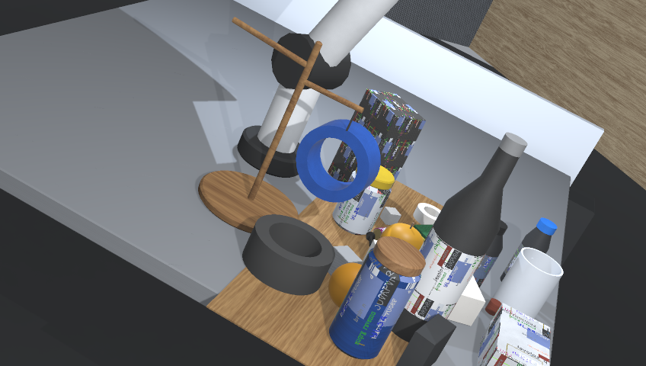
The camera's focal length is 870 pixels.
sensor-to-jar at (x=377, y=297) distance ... 102cm
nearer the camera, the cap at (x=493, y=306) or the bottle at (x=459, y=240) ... the bottle
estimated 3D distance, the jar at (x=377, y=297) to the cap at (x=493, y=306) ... 35cm
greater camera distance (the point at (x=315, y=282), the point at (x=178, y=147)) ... the point at (x=178, y=147)
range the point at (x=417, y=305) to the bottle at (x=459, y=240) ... 11cm
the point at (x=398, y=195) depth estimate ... 156cm
